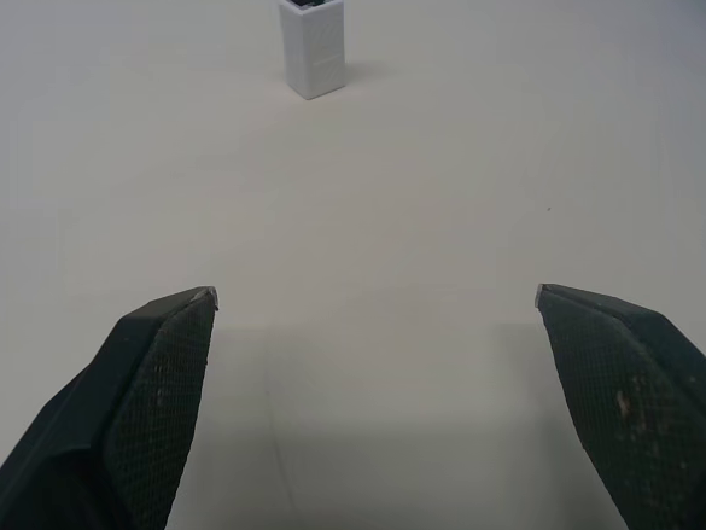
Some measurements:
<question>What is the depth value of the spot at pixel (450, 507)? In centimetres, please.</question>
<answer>9.6 centimetres</answer>
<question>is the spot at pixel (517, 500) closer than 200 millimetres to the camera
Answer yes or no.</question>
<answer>Yes</answer>
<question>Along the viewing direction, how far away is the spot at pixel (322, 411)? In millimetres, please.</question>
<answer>110 millimetres</answer>
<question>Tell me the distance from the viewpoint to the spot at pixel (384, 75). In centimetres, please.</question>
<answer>21.0 centimetres</answer>
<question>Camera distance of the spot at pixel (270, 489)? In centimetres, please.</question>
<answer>9.9 centimetres</answer>
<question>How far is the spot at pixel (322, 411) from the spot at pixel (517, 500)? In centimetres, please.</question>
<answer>4.4 centimetres</answer>
